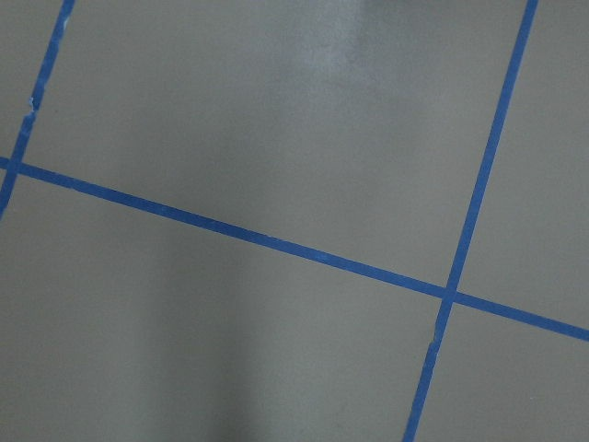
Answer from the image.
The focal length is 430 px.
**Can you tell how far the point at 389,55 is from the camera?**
The depth is 38.6 cm.

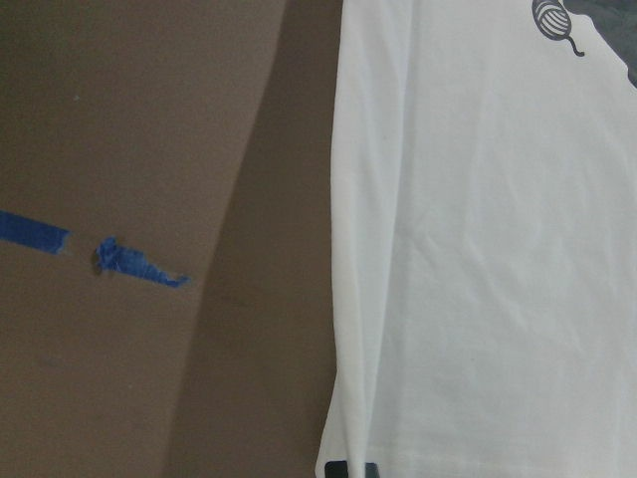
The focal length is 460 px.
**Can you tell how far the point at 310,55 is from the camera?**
The depth is 22.4 cm.

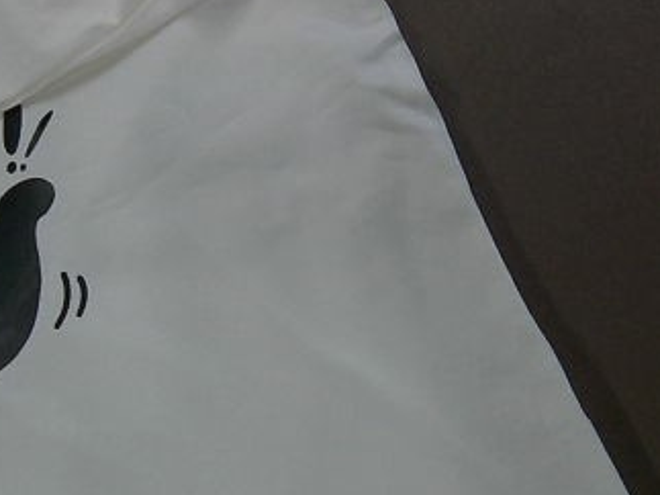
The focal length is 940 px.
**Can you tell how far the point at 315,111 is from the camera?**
The depth is 34.3 cm.

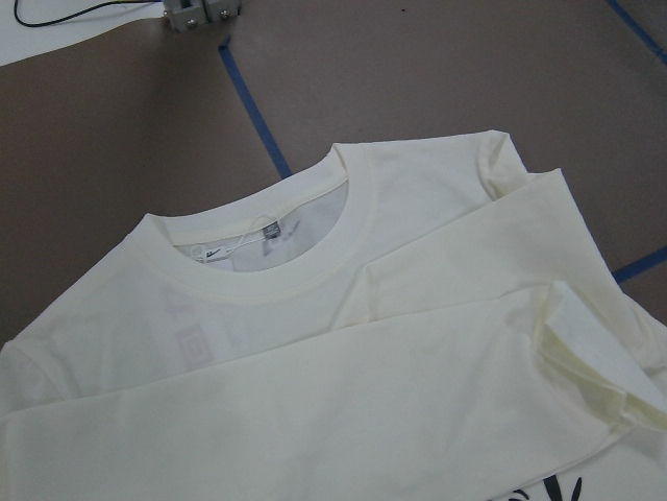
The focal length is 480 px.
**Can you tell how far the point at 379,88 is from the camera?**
The depth is 44.7 cm.

